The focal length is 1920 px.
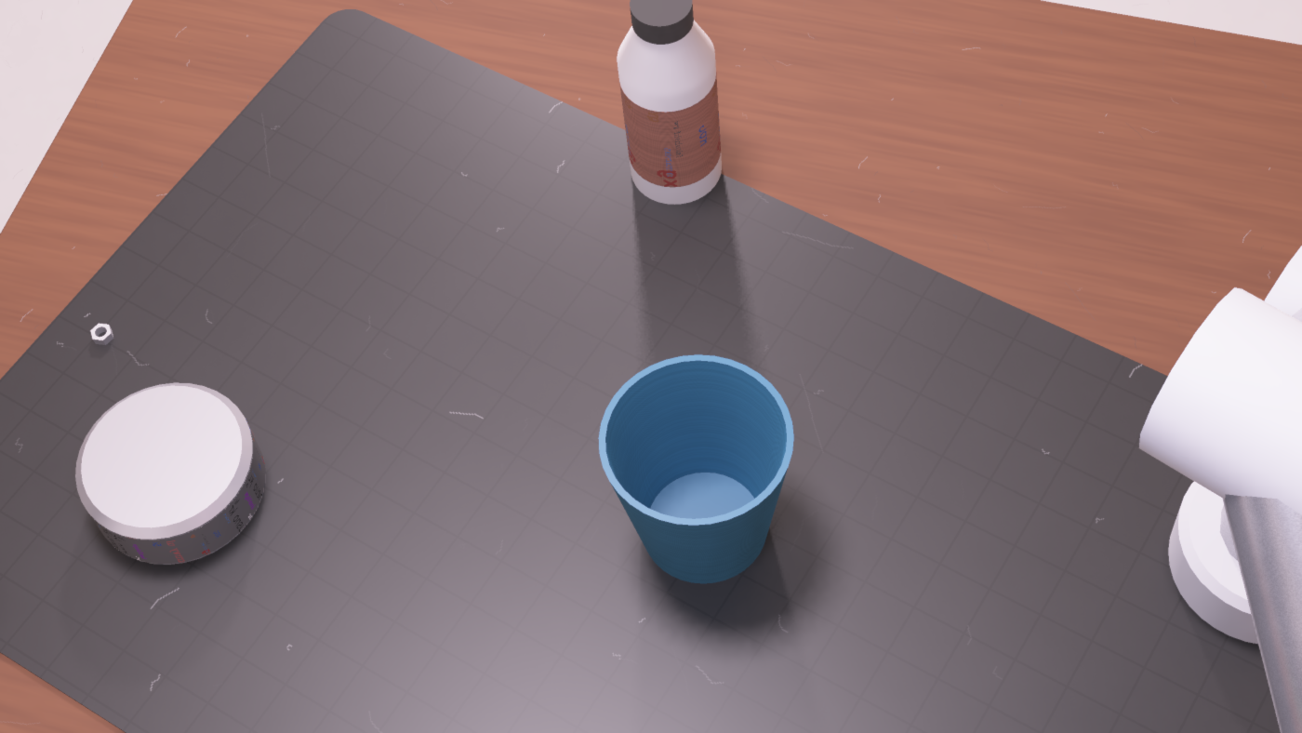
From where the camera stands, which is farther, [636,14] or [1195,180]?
[1195,180]

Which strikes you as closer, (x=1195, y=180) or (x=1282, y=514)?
(x=1282, y=514)

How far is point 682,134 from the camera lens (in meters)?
0.964

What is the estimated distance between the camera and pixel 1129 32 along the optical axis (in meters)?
1.055

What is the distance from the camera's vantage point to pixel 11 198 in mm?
2087

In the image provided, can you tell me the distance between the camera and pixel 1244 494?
0.623 metres

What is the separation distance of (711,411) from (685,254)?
0.441 feet

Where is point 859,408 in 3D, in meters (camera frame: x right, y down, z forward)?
(0.102, 0.021, 0.940)

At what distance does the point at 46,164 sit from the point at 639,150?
1.098ft

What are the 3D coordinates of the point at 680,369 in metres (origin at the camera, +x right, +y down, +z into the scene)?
(0.013, 0.001, 0.864)

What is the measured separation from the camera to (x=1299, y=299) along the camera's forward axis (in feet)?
2.302

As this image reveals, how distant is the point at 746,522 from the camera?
32.78 inches

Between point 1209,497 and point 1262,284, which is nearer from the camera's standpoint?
point 1209,497

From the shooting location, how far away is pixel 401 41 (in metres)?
1.086

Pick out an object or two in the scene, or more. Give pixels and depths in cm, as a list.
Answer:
- cup (697,462): 91.7 cm
- nut (99,330): 99.3 cm

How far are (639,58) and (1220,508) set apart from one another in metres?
0.344

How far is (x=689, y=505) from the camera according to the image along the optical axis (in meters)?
0.914

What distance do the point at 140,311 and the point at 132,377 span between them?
4.0 centimetres
